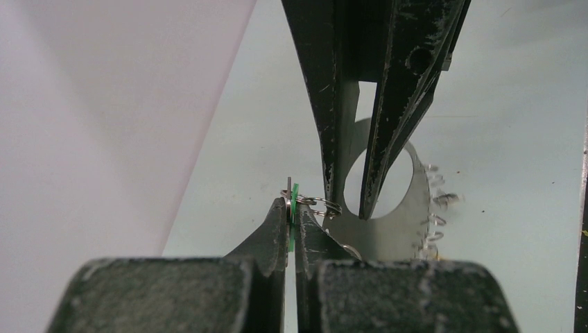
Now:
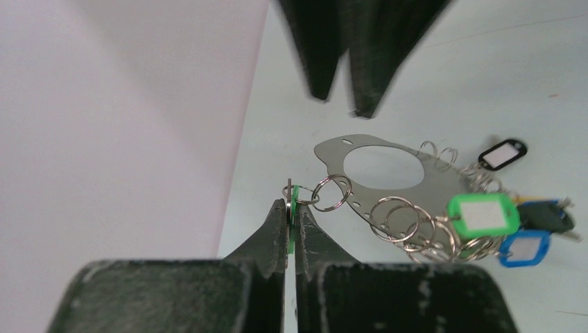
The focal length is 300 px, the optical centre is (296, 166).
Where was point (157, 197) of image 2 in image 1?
[80, 244]
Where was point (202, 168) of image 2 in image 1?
[138, 217]
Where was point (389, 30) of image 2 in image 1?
moved
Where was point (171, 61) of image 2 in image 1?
[126, 106]
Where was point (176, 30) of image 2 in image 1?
[136, 78]
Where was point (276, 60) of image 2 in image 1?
[231, 119]
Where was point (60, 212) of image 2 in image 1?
out of view
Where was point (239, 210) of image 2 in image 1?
hidden
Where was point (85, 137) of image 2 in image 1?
[9, 170]
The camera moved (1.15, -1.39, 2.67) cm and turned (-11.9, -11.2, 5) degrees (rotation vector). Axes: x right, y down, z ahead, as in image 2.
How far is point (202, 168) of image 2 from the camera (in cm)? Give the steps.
In image 1: (138, 217)
Lens distortion: small
With the camera's turn undone = (138, 217) rotated by (11.9, 11.2, -5) degrees = (211, 163)
Parallax in x = 211 - 202 = 9 px, too small to triangulate
Depth by eye ≈ 70.2 cm
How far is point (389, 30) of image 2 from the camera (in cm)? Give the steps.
In image 1: it moved, so can't triangulate
Depth by eye ≈ 11.8 cm
